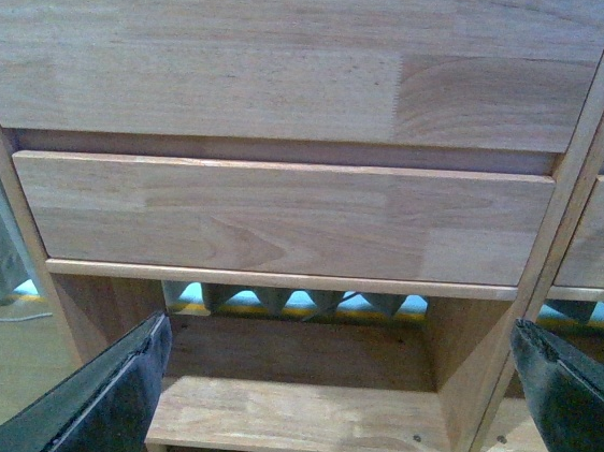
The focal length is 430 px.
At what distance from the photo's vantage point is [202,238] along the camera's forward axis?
0.481m

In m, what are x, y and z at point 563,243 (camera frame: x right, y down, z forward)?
(0.280, 0.019, 0.455)

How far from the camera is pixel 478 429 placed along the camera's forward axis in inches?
25.19

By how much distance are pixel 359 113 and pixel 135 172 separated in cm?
23.4

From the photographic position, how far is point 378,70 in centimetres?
37.4

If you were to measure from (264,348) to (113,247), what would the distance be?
0.478 meters

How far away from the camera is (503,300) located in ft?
1.631

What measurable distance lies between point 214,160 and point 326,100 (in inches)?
5.07

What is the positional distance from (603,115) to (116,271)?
0.533 m

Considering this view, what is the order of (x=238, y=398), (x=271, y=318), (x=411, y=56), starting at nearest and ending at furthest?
(x=411, y=56) < (x=238, y=398) < (x=271, y=318)

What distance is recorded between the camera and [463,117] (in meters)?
0.390

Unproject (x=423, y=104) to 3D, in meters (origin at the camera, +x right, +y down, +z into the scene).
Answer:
(0.109, -0.108, 0.387)

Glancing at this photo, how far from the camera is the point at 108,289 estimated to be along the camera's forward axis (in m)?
0.682

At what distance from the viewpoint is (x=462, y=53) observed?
1.189 feet

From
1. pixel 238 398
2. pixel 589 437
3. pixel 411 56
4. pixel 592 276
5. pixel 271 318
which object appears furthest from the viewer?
pixel 271 318

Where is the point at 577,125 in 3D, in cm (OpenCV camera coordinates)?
(25.0, -9.1, 38.9)

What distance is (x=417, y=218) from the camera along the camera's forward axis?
1.465 feet

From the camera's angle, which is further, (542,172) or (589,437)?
(542,172)

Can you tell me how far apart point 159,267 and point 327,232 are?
204mm

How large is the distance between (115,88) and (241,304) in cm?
70.5

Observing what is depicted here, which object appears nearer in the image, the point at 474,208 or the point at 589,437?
the point at 589,437

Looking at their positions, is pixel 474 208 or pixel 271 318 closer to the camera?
pixel 474 208

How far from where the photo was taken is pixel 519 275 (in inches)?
18.85
